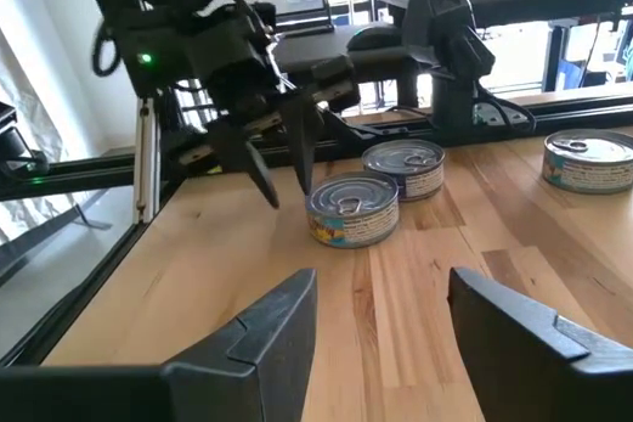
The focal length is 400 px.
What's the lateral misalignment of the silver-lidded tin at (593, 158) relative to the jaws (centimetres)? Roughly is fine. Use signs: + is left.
-21
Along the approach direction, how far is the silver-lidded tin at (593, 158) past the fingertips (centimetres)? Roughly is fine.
26
